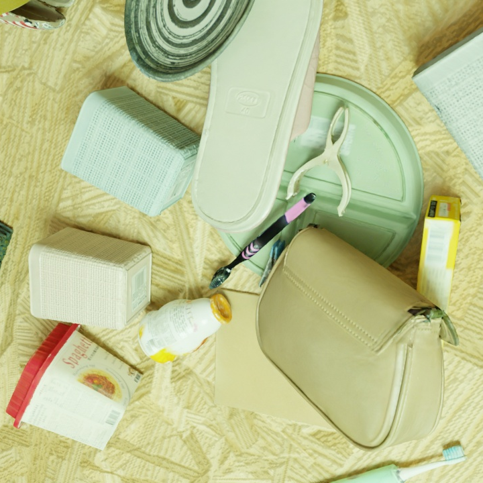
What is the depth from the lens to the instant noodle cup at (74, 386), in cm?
74.8
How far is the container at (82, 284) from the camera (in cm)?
70.2
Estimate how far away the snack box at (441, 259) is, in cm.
57.9
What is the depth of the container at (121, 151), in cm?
63.7
